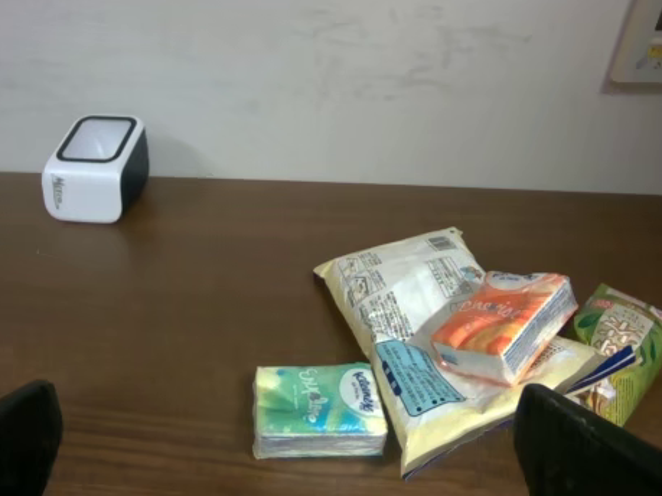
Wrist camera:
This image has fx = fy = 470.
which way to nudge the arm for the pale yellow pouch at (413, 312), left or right right
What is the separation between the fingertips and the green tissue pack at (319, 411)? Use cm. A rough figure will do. 18 cm
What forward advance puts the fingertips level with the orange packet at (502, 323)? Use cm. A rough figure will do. 14 cm
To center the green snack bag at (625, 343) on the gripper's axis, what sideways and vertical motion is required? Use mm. right by 207 mm / down by 108 mm
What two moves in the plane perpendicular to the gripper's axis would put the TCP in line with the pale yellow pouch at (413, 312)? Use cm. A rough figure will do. right by 9 cm / down by 11 cm
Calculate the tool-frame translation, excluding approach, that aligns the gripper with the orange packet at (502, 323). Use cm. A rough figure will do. right by 12 cm / down by 8 cm
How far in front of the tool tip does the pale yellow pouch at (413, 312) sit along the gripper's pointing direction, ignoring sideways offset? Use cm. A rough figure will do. 20 cm
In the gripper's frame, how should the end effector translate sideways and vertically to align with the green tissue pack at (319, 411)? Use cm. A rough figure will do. right by 2 cm / down by 13 cm
